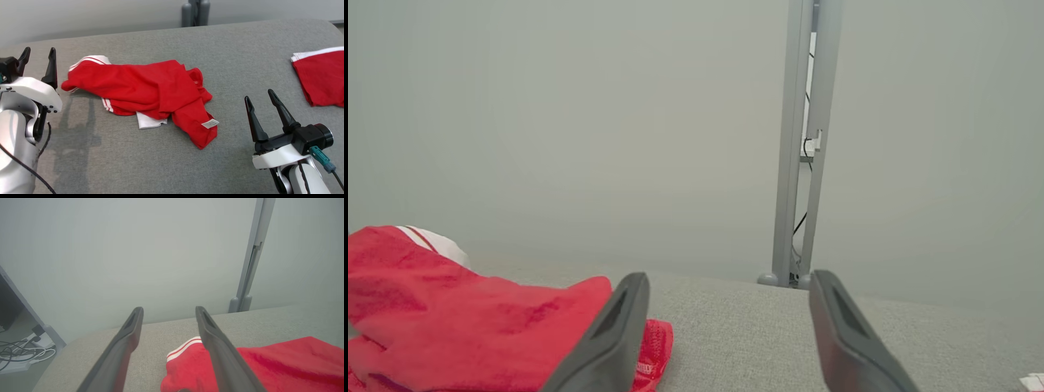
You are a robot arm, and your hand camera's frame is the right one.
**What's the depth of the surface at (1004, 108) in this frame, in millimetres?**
551 mm

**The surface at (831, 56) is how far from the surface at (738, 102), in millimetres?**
153 mm

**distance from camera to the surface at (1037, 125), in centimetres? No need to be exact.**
54 cm

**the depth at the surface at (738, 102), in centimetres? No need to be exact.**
65 cm

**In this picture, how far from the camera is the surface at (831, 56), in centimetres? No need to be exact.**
60 cm

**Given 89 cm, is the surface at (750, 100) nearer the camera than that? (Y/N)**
Y

